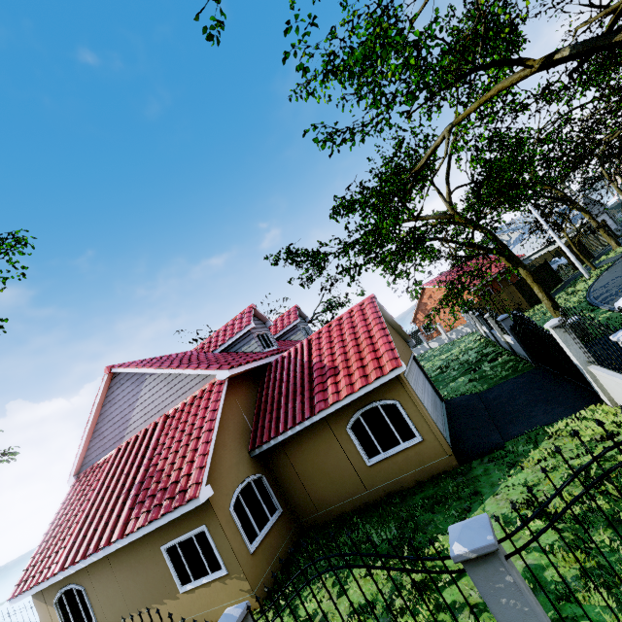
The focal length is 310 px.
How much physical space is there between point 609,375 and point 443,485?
4.86 meters

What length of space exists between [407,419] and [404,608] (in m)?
4.67

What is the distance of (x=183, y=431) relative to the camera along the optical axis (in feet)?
36.6

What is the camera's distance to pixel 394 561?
23.0 ft

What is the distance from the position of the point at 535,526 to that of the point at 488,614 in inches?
74.1

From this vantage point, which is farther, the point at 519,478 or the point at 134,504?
the point at 134,504

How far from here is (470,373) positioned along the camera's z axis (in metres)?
18.3

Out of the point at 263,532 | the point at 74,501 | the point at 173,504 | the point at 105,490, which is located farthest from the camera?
the point at 74,501

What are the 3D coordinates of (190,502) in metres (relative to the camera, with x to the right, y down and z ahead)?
(-3.24, 5.19, 8.41)

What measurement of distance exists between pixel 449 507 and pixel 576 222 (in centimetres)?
4519

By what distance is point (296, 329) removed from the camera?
2158 centimetres

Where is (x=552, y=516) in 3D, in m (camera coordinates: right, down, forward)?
(4.45, 3.79, 5.73)

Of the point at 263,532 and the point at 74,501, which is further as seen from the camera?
the point at 74,501

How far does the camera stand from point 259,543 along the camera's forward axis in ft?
30.6

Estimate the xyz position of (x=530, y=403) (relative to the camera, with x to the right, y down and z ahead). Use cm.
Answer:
(728, 308, 1033)

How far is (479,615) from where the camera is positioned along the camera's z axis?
479cm

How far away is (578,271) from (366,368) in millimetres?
30802

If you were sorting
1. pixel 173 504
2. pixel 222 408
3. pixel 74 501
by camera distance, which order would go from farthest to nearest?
pixel 74 501 > pixel 222 408 > pixel 173 504

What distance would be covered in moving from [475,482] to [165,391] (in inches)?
460

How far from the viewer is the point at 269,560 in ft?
30.5

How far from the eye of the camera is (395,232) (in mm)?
13406

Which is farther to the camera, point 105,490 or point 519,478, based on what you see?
point 105,490

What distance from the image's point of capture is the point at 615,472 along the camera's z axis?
19.2 feet
